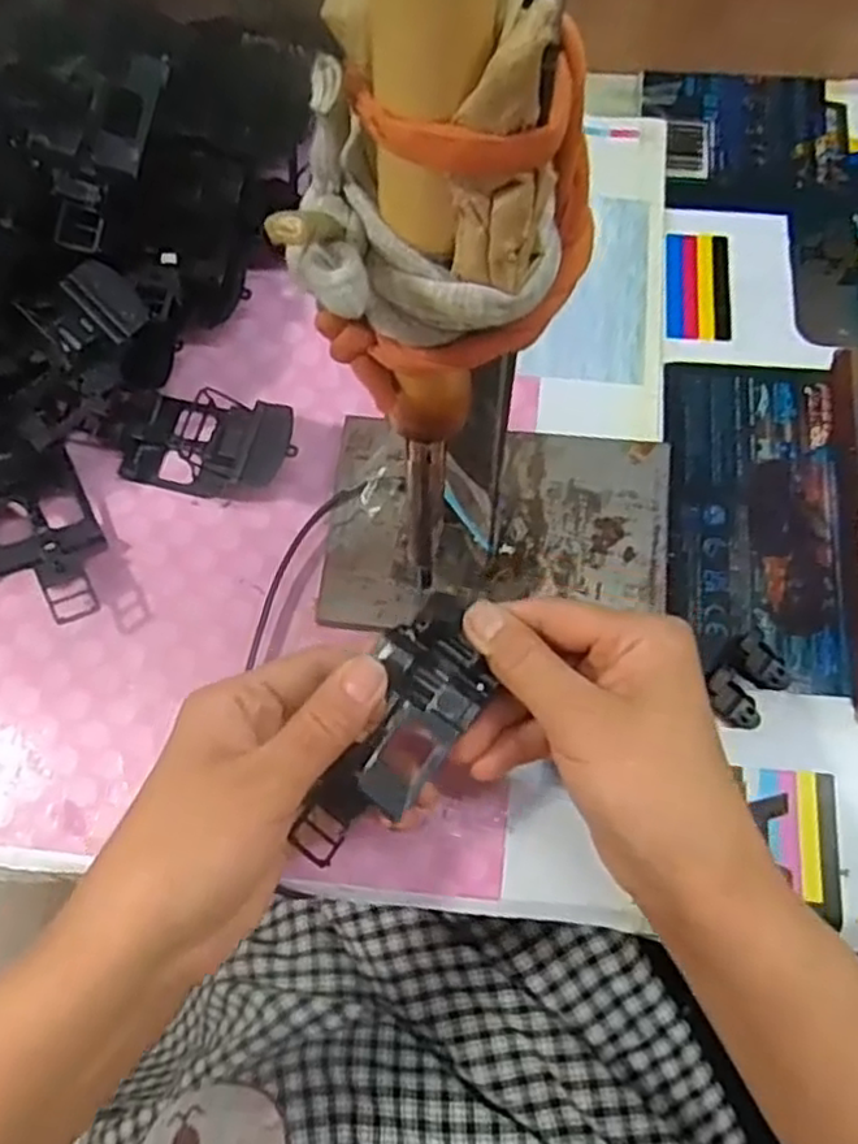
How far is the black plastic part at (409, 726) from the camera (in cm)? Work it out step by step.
Edge pixels: (469, 604), (291, 846)
True size ~ 11.0 cm
Size in the image = sqrt((469 - 291)**2 + (846 - 604)**2) = 300 px
Focal length ~ 840 px
Depth = focal length * true size / size in the image = 840 * 11.0 / 300 = 30.8 cm
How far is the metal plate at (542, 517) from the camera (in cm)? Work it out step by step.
Edge pixels: (327, 525), (666, 556)
True size ~ 15.2 cm
Size in the image = sqrt((666 - 327)**2 + (556 - 525)**2) = 340 px
Depth = focal length * true size / size in the image = 840 * 15.2 / 340 = 37.6 cm
